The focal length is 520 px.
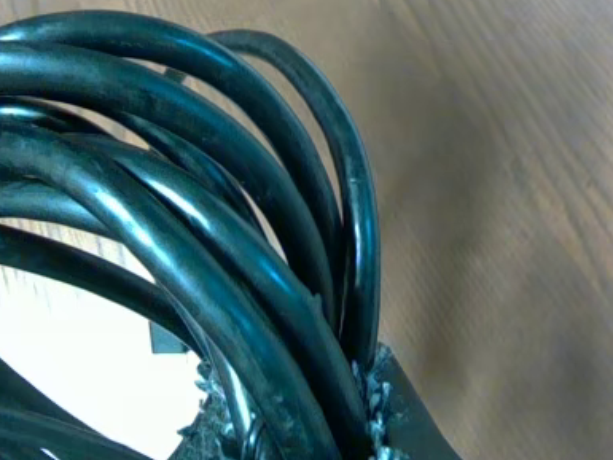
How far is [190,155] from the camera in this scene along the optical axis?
0.083m

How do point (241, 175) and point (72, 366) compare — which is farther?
point (72, 366)

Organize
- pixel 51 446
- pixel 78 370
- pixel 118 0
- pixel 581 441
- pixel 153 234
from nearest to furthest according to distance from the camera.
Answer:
1. pixel 153 234
2. pixel 51 446
3. pixel 581 441
4. pixel 78 370
5. pixel 118 0

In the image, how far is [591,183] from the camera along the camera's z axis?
1.145 ft

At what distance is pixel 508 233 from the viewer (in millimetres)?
339

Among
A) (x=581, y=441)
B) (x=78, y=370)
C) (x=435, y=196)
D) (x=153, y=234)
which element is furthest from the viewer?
(x=435, y=196)

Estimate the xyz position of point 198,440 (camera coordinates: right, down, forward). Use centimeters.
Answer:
(-1.4, 2.7, 6.7)

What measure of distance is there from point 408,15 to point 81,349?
0.342 m

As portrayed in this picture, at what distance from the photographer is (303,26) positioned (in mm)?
409

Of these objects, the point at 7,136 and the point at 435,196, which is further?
the point at 435,196

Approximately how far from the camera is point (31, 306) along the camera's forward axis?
1.107 ft

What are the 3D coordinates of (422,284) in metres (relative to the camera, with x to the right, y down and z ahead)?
(0.074, 0.034, 0.330)

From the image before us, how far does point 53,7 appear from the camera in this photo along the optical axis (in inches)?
16.92

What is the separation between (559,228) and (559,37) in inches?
6.24

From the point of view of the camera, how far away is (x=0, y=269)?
347 mm

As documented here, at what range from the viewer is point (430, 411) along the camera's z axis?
0.303 m

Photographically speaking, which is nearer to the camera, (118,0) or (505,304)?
(505,304)

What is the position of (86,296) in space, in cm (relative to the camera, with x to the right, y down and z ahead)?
(-14.5, 4.4, 33.7)

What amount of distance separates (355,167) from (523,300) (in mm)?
258

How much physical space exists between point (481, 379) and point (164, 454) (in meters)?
0.191

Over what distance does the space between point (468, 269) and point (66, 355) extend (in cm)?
26.2

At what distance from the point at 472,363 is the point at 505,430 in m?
0.040

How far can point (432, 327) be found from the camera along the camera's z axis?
1.050 ft
